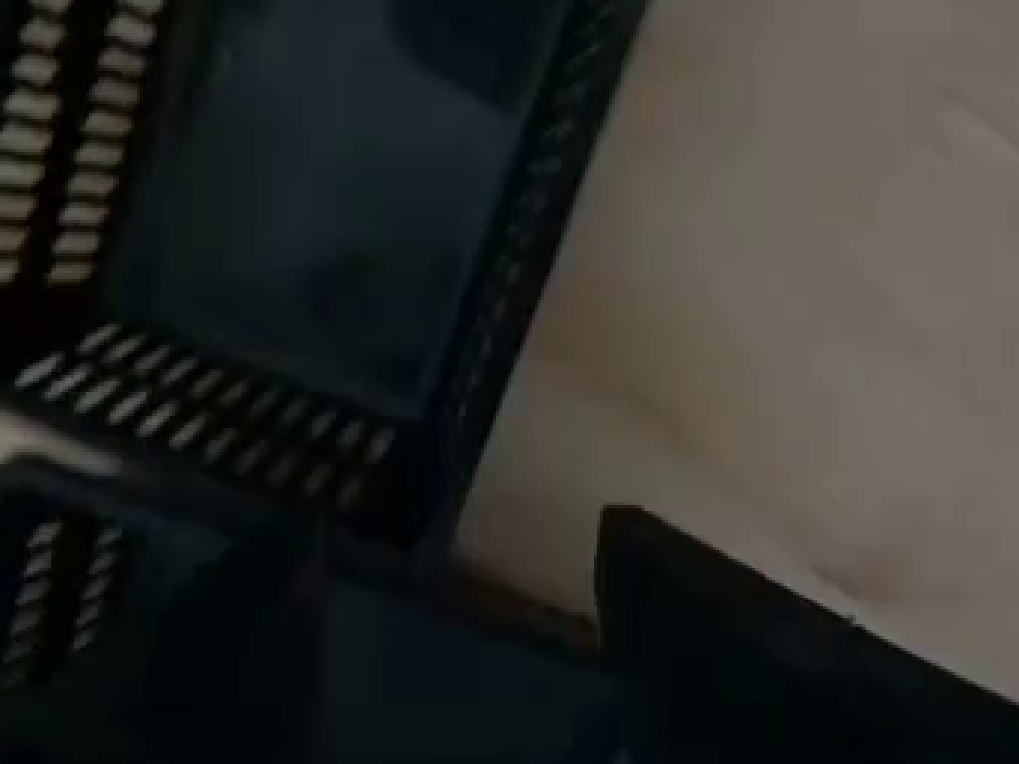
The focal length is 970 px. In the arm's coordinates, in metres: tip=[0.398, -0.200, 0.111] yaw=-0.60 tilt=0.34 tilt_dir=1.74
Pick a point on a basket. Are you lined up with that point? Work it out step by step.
Basket: at (307, 28)
Going straight down, the gripper lands at: (561, 418)
Gap right in the image: about -0.058 m
Gap up in the image: about 0.090 m
Image right, in the arm's axes = (cos(yaw), sin(yaw)) = (cos(-0.60), sin(-0.60)) = (0.825, -0.565)
Image up, in the arm's axes = (-sin(yaw), cos(yaw)) = (0.565, 0.825)
Move = gap right * image right + gap up * image up = -0.058 * (0.825, -0.565) + 0.090 * (0.565, 0.825) = (0.003, 0.107) m
Goal = tip + move = (0.398, -0.200) + (0.003, 0.107) = (0.401, -0.093) m
Length of the move = sqrt(0.003^2 + 0.107^2) = 0.107 m
Lined up (within 0.02 m)? 0.107 >= 0.02, so no
